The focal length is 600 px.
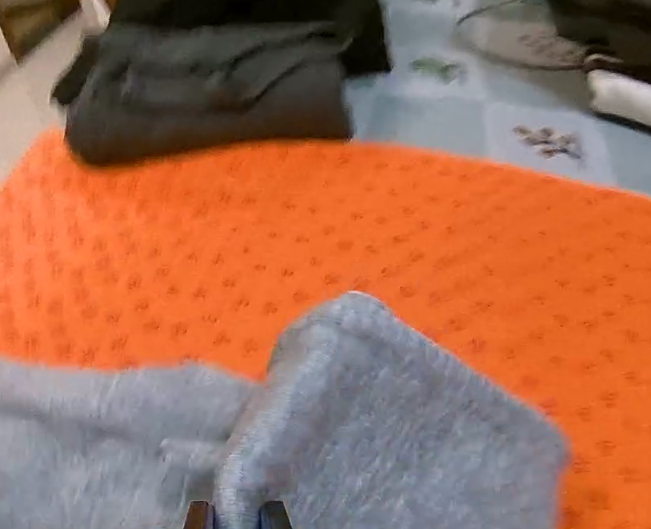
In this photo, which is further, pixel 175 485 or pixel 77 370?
pixel 77 370

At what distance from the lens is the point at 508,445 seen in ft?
0.59

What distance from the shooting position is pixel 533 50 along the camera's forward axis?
1.874 ft

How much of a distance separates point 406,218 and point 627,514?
8.80 inches

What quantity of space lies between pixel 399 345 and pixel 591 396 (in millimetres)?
169

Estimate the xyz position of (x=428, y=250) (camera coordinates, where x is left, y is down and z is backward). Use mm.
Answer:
(-63, -10, -365)

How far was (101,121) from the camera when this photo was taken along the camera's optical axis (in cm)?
42.2

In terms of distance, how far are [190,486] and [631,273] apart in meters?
0.29

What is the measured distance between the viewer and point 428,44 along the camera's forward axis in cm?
58.1

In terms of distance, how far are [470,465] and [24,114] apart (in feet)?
8.37

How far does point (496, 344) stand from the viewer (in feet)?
1.02

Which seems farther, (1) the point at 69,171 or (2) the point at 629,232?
(1) the point at 69,171

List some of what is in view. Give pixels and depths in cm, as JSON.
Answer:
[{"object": "orange patterned mat", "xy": [572, 283], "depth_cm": 34.1}, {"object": "light grey fleecy garment", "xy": [412, 443], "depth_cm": 17.8}]

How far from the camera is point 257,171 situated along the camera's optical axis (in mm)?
428

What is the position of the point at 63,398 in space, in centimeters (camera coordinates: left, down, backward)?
(13.0, 6.4, -27.0)

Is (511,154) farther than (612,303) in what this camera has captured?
Yes

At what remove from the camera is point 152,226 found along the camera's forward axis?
39.7 cm

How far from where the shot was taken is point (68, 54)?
8.706 ft
